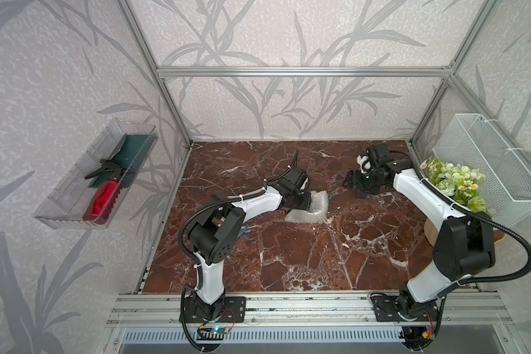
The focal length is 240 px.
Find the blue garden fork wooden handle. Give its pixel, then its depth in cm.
(246, 226), 92.3 cm
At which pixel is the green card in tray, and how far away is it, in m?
(137, 149), 0.696 m
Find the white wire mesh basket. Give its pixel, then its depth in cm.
(508, 193), 60.3 cm
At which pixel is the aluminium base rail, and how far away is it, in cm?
(156, 309), 76.5 cm
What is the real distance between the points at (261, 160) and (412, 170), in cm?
70.4
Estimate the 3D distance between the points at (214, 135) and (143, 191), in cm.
44.6
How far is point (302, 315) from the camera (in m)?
0.74
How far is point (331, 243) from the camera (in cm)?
89.4
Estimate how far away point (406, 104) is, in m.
1.11
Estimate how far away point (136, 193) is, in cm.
87.7
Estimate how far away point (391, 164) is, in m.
0.65
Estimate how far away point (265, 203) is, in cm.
61.8
